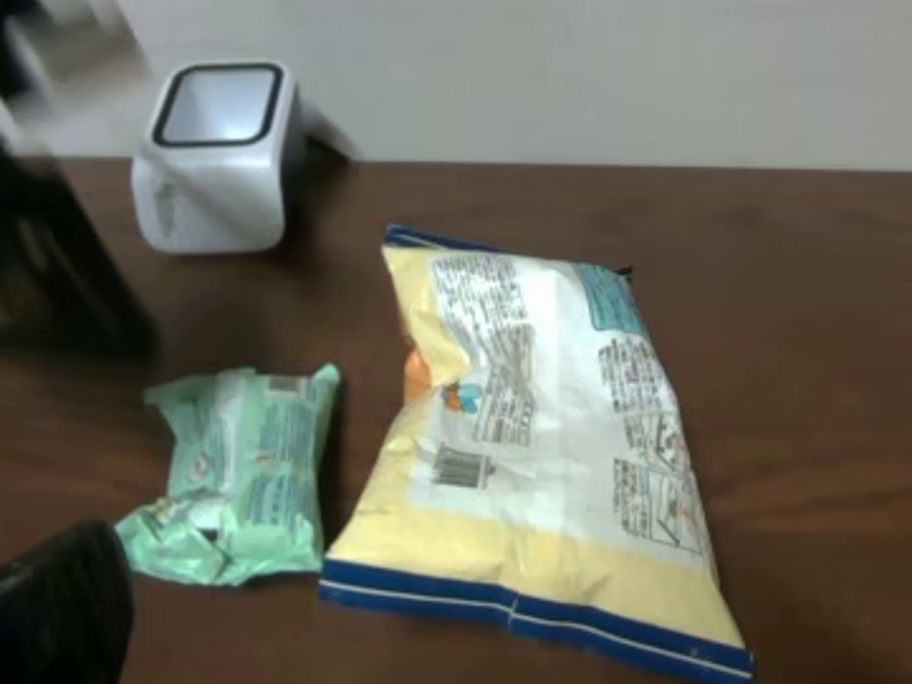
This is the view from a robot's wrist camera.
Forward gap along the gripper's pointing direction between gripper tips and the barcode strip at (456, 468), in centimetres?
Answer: ~14.5 centimetres
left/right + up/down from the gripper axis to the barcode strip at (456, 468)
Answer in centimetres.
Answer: 2.5 centimetres to the left / 9.3 centimetres down
